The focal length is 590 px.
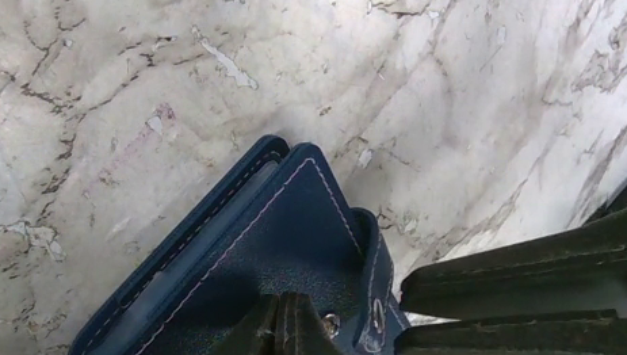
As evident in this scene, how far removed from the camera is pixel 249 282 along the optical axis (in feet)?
0.460

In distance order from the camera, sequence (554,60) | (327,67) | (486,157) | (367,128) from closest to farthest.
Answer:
1. (327,67)
2. (367,128)
3. (486,157)
4. (554,60)

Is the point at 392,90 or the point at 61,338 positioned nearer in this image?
the point at 61,338

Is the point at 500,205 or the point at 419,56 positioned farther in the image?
the point at 500,205

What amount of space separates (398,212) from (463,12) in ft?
0.232

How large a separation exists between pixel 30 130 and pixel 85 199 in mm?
18

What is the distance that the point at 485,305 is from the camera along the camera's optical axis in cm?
13.8

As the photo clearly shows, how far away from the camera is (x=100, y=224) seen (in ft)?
0.408

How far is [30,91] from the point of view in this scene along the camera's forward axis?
0.107m

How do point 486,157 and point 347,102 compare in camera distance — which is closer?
point 347,102

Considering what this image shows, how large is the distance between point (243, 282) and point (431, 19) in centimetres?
10.6

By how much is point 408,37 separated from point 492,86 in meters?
0.064

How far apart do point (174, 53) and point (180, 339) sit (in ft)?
0.202

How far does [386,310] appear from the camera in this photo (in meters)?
0.178

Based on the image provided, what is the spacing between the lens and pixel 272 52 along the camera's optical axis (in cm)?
14.7

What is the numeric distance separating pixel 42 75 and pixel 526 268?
105mm

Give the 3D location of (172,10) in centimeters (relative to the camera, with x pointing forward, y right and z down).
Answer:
(12.4, -2.9, -3.4)

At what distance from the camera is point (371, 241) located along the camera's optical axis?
16.7 cm

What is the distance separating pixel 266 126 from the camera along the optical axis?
0.152 m

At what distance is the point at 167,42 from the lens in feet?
0.409

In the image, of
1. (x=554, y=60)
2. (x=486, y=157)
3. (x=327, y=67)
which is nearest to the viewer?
(x=327, y=67)

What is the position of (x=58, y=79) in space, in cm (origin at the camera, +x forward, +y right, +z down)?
(11.0, -4.7, -1.8)

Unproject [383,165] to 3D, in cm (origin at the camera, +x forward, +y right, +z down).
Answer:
(19.5, 2.3, -0.3)
